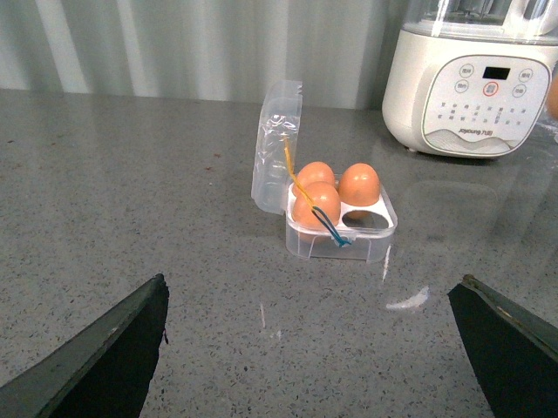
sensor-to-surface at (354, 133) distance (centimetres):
62
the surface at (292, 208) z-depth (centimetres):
31
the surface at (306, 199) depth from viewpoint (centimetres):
30
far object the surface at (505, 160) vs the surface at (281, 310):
surface at (505, 160)
